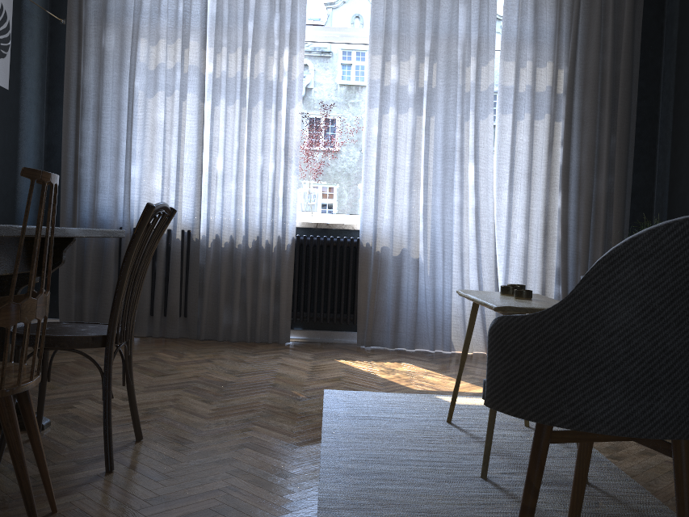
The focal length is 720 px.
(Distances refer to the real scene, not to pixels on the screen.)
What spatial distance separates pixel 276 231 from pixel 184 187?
0.70 metres

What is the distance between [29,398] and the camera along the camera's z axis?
1758 mm

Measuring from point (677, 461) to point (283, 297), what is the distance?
3510mm

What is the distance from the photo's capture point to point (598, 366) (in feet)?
4.77

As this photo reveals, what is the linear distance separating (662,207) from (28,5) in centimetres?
445

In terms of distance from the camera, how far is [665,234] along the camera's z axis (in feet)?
4.56

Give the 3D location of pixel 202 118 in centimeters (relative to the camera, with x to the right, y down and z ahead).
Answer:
(-95, -94, 480)

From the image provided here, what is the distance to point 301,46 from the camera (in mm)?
4831

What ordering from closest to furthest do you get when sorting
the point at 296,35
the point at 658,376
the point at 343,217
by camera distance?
1. the point at 658,376
2. the point at 296,35
3. the point at 343,217

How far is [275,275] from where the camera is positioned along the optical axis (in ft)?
15.8

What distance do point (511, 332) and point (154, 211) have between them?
1.17 meters

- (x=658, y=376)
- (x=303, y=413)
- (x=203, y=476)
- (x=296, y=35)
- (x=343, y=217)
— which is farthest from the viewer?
(x=343, y=217)

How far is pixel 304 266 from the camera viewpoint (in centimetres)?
488

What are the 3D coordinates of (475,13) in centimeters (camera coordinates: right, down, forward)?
(88, -166, 486)

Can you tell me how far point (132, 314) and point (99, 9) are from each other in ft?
10.4

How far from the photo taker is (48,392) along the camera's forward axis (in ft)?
10.2

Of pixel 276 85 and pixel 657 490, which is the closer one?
pixel 657 490

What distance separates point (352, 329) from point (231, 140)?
1.55 m

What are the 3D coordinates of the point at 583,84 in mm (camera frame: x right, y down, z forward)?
(1615, -1176, 4864)

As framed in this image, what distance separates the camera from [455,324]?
4.84 meters

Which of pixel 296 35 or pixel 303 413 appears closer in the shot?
pixel 303 413

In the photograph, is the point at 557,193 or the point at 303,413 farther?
the point at 557,193

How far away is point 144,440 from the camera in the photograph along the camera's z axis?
2465mm
